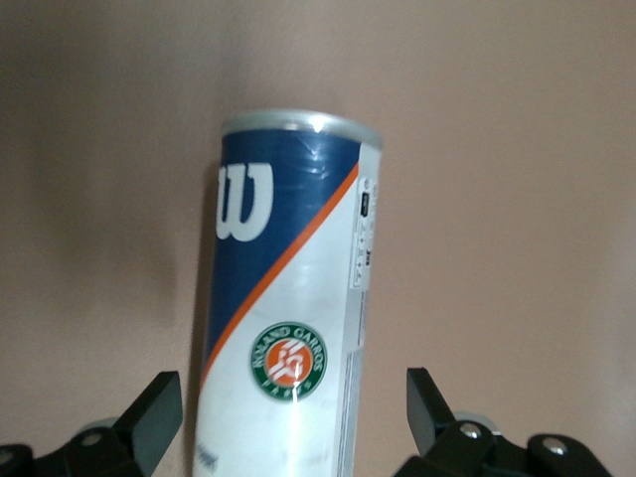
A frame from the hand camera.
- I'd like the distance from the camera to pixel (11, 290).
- Its depth is about 18.1 cm.
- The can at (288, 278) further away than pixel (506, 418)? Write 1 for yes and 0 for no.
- 0
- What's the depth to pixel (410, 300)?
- The depth is 25.0 cm.
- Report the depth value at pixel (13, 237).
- Its depth is about 18.0 cm.
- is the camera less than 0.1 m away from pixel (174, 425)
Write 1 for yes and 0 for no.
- 0
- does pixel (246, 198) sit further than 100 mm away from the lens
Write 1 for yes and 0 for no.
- 1
